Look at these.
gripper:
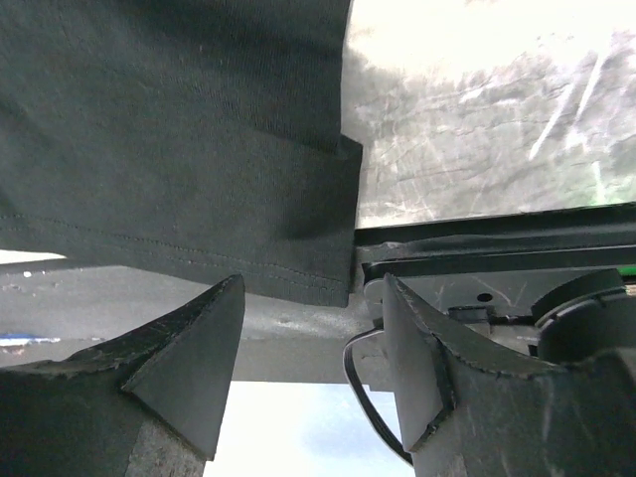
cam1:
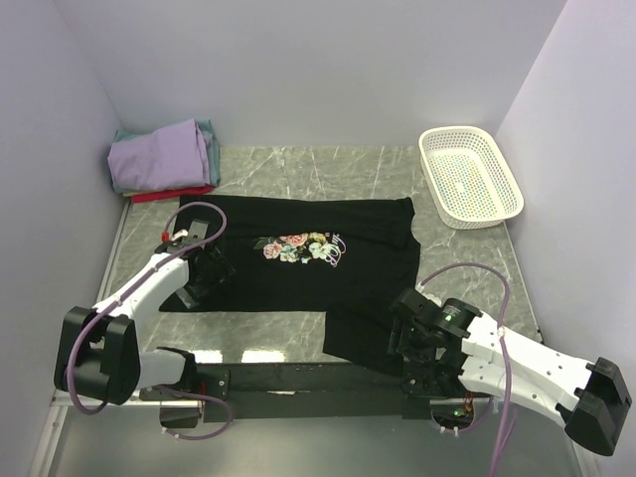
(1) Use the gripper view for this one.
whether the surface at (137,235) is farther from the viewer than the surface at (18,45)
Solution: Yes.
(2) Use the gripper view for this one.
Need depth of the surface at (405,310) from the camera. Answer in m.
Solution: 0.106 m.
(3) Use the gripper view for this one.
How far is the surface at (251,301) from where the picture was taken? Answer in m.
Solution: 0.203 m.
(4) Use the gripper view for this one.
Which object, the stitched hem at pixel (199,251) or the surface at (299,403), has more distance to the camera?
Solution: The surface at (299,403).
